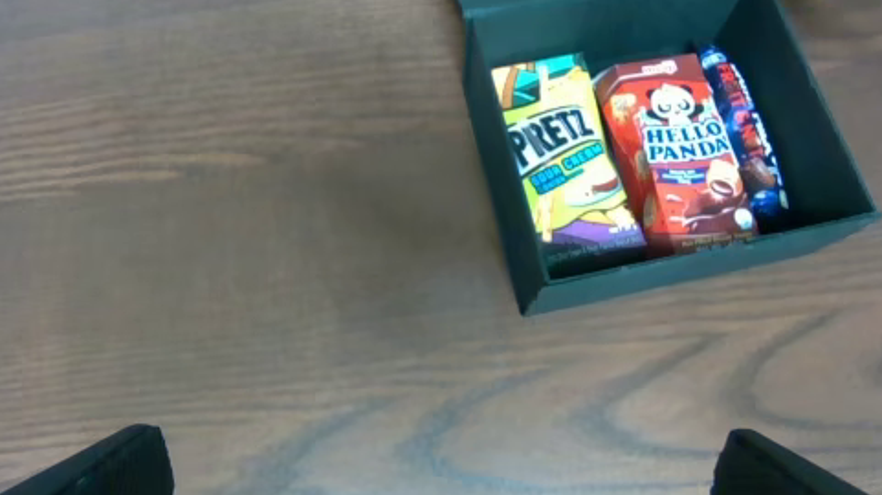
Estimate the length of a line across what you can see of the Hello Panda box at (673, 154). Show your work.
True size ≈ 6.8 cm
Endpoints: (622, 170), (727, 138)
Apparent size = sqrt((727 - 622)^2 + (170 - 138)^2) = 110 px
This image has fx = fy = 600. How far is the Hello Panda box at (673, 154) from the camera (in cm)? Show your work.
Depth = focal length * true size / apparent size = 600 * 6.8 / 110 = 37.1 cm
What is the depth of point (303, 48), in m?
0.460
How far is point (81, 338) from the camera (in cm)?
39.5
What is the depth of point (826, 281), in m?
0.399
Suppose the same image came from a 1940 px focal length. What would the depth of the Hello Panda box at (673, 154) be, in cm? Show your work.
Depth = focal length * true size / apparent size = 1940 * 6.8 / 110 = 119.9 cm
